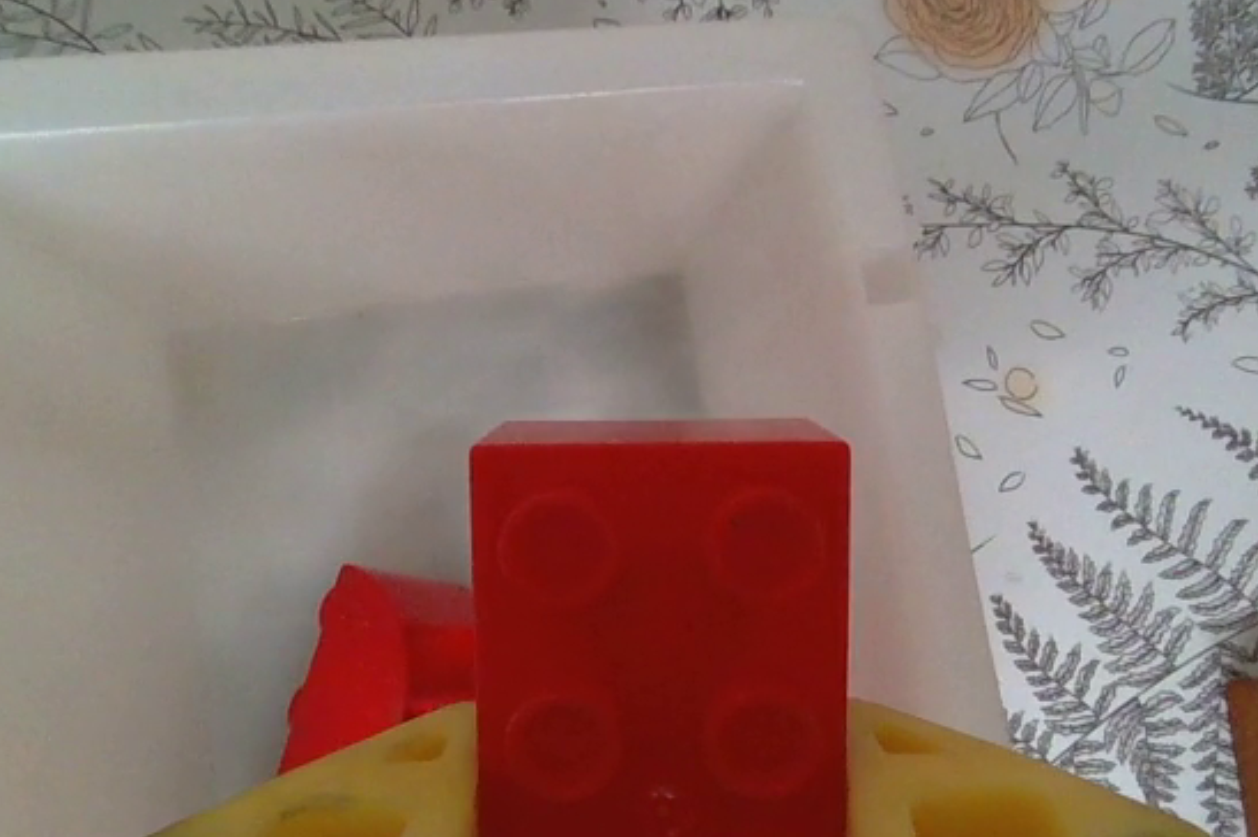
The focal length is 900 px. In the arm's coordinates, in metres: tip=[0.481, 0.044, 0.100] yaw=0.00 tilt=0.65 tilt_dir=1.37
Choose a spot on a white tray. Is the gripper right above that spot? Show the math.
White tray: at (228, 304)
Spot straight below the gripper: (657, 750)
Offset right in the image ≈ -0.063 m
Offset up in the image ≈ 0.064 m
Image right, in the arm's axes = (cos(yaw), sin(yaw)) = (cos(0.00), sin(0.00)) = (1.000, 0.000)
Image up, in the arm's axes = (-sin(yaw), cos(yaw)) = (0.000, 1.000)
Move = offset right · image right + offset up · image up = -0.063 · (1.000, 0.000) + 0.064 · (0.000, 1.000) = (-0.063, 0.064) m
New position = tip + move = (0.481, 0.044) + (-0.063, 0.064) = (0.418, 0.108) m
Distance to move = √((-0.063)² + 0.064²) = 0.090 m
Lined up (within 0.02 m)? 0.090 ≥ 0.02, so no
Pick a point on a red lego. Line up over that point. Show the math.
Red lego: at (663, 564)
Spot straight below the gripper: (657, 750)
Offset right in the image ≈ -0.004 m
Offset up in the image ≈ 0.019 m
Image right, in the arm's axes = (cos(yaw), sin(yaw)) = (cos(0.00), sin(0.00)) = (1.000, 0.000)
Image up, in the arm's axes = (-sin(yaw), cos(yaw)) = (0.000, 1.000)
Move = offset right · image right + offset up · image up = -0.004 · (1.000, 0.000) + 0.019 · (0.000, 1.000) = (-0.004, 0.019) m
New position = tip + move = (0.481, 0.044) + (-0.004, 0.019) = (0.477, 0.063) m
Distance to move = √((-0.004)² + 0.019²) = 0.019 m
Lined up to begin with (within 0.02 m)? 0.019 < 0.02, so yes
